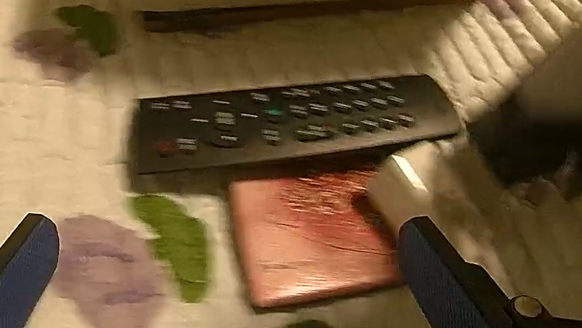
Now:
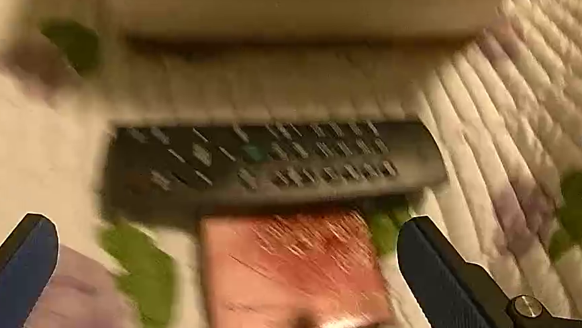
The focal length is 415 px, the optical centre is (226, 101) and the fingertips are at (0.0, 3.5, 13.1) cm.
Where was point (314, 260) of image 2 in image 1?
[342, 216]
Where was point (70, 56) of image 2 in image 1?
[87, 38]
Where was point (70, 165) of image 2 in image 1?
[95, 140]
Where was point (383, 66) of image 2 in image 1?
[392, 26]
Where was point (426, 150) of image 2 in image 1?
[441, 103]
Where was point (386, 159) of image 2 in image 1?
[404, 112]
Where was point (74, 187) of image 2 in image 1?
[101, 161]
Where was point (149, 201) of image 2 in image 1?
[177, 166]
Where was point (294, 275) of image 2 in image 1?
[324, 232]
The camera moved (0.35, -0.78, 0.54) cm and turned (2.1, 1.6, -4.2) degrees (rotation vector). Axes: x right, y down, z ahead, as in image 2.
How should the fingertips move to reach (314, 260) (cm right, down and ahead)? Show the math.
Match in image 1: (342, 216)
Lens distortion: too large to triangulate
Depth ≈ 15.2 cm
Right of the camera ≈ 3.5 cm
Down from the camera ≈ 6.3 cm
Offset = (right, down, depth) − fingertips = (3.5, 6.3, 15.2) − (0.0, 3.5, 13.1) = (3.5, 2.8, 2.1) cm
Between the fingers? no
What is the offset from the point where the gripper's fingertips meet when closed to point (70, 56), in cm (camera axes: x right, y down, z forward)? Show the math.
Match in image 1: (87, 38)
Lens distortion: small
Corrected for the turn = (87, 38) rotated by (-2.1, -1.6, 4.2) degrees = (79, 42)
Disparity in y = 42 − 56 = -14 px
Pixels from centre = 42 − 101 = -59 px
Depth = (focal length × move down − pixels from centre × move ahead) / disparity = (415 × (-0.78) − (-59) × 0.54) / (-14) = (-323.7 − (-31.86)) / (-14) = -291.84 / (-14) = 20.8 cm
Right of the camera ≈ -8.3 cm
Down from the camera ≈ -2.4 cm
Offset = (right, down, depth) − fingertips = (-8.3, -2.4, 20.8) − (0.0, 3.5, 13.1) = (-8.3, -5.9, 7.7) cm
Between the fingers? no
